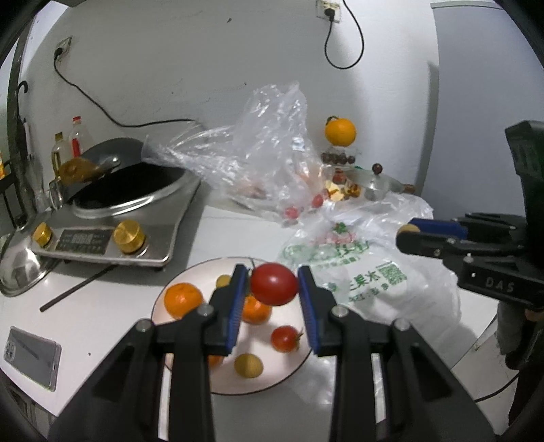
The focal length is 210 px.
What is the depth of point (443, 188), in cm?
53.3
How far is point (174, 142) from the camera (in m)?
0.432
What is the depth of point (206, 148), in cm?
44.9
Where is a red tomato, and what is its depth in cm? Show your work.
Location: (272, 284)
Edges: (274, 262), (274, 306)
Size in pixels = 306 - 262 = 44 px
Real size ≈ 2.5 cm
Depth = focal length * real size / size in pixels = 210 * 2.5 / 44 = 11.9 cm
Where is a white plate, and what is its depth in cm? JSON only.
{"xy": [254, 338], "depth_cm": 19.7}
